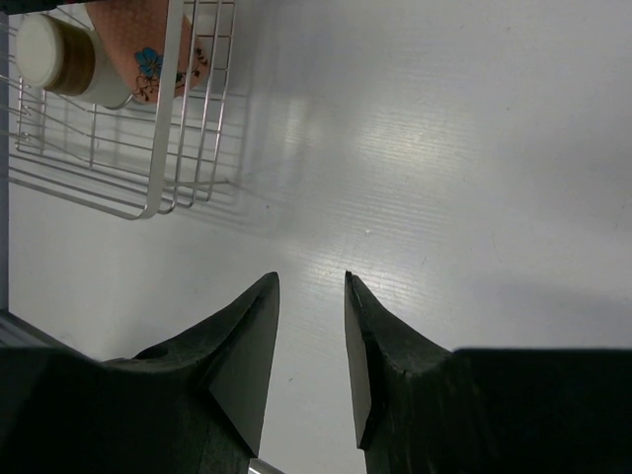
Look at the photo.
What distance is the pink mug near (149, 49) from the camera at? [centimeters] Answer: 31.9 cm.
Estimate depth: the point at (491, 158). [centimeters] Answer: About 29.3 cm.
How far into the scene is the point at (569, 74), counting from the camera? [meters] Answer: About 0.266 m from the camera.
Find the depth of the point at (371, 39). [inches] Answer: 12.8 in, roughly.
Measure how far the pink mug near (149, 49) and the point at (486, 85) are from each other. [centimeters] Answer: Roughly 27.2 cm.
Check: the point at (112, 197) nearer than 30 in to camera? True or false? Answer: true
